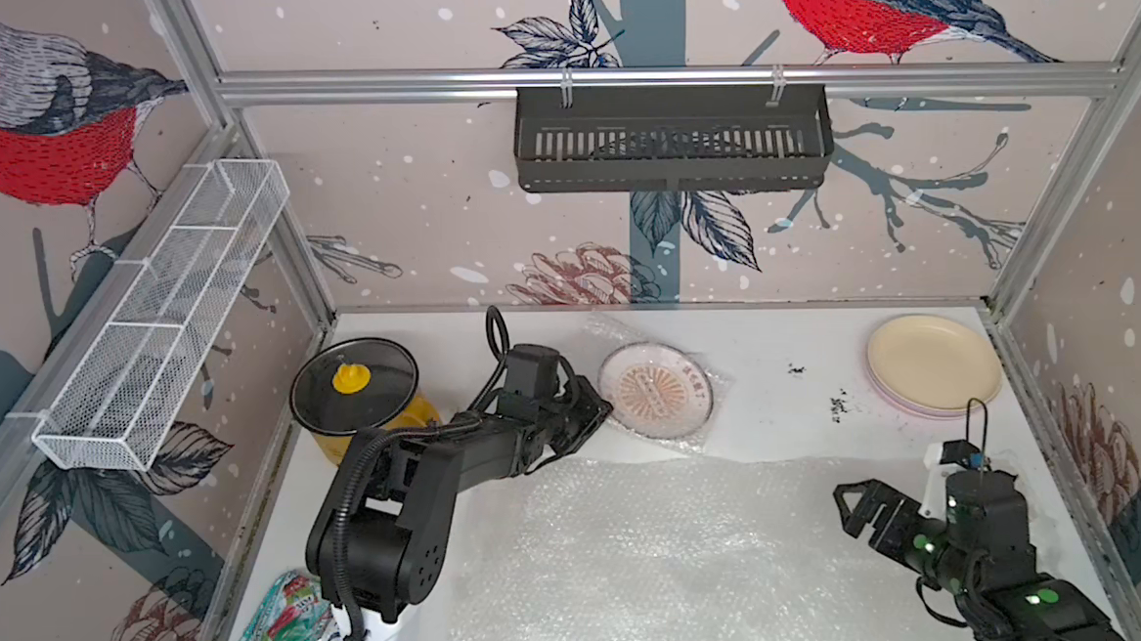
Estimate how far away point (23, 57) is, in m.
0.681
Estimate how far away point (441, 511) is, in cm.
56.4
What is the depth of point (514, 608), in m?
0.880
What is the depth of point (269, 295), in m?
1.120
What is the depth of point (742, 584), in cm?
89.3
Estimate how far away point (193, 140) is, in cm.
94.6
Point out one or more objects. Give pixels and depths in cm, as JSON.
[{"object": "cream plate in bubble wrap", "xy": [923, 360], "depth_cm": 113.8}, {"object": "black hanging wire basket", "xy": [776, 137], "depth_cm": 95.8}, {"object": "white wire mesh shelf", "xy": [116, 410], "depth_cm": 70.8}]
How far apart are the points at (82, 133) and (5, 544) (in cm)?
42.5
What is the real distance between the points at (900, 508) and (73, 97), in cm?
96.1
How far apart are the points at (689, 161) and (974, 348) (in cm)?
55.4
